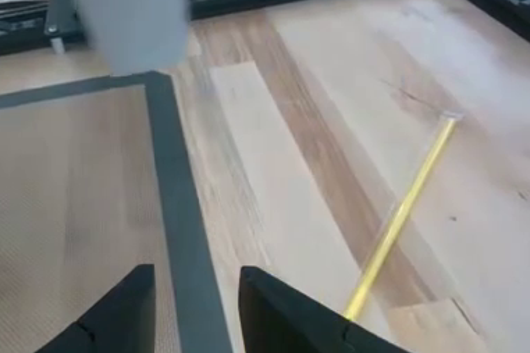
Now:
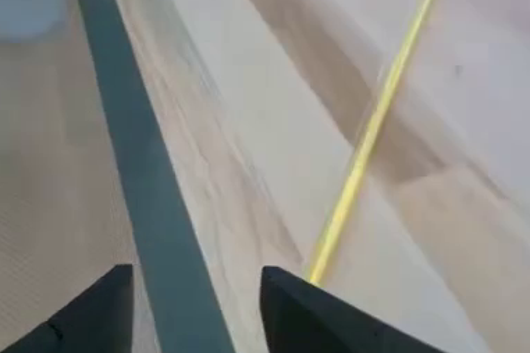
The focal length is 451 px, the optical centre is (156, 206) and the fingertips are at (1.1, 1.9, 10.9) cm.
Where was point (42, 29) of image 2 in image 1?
[113, 124]
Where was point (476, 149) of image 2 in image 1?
[460, 288]
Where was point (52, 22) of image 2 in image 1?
[122, 119]
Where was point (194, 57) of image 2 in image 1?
[239, 171]
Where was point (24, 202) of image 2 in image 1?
[88, 272]
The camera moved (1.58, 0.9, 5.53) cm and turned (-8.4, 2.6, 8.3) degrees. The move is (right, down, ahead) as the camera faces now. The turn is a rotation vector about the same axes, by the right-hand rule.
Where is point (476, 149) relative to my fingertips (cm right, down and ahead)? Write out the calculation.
In image 1: (460, 288)
Lens distortion: small
Without the rotation = (460, 288) rotated by (8.4, -2.6, -8.3) degrees = (432, 178)
Disparity in x = 432 − 476 = -44 px
Pixels from centre = 432 − 156 = 276 px
Depth = (focal length × move right − pixels from centre × move ahead) / disparity = (451 × 1.58 − 276 × 5.53) / (-44) = (712.58 − 1526.28) / (-44) = -813.7 / (-44) = 18.5 cm
Right of the camera ≈ 13.3 cm
Down from the camera ≈ -2.4 cm
From the fingertips = (right, down, depth) − fingertips = (13.3, -2.4, 18.5) − (1.1, 1.9, 10.9) = (12.2, -4.3, 7.6) cm
Would closing now pinch that exact spot? no
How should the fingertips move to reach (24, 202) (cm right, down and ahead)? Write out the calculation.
In image 1: (88, 272)
Lens distortion: small
Without the rotation = (88, 272) rotated by (8.4, -2.6, -8.3) degrees = (73, 216)
Disparity in x = 73 − 24 = 49 px
Pixels from centre = 73 − 156 = -83 px
Depth = (focal length × move right − pixels from centre × move ahead) / disparity = (451 × 1.58 − (-83) × 5.53) / 49 = (712.58 − (-458.99)) / 49 = 1171.57 / 49 = 23.9 cm
Right of the camera = (x − centre x) × depth / focal length = (24 − 156) × 23.9 / 451 = -7.0 cm
Down from the camera = (y − centre y) × depth / focal length = (202 − 206) × 23.9 / 451 = -0.2 cm
From the fingertips = (right, down, depth) − fingertips = (-7.0, -0.2, 23.9) − (1.1, 1.9, 10.9) = (-8.1, -2.1, 13.0) cm
Would closing now pinch that exact spot? no
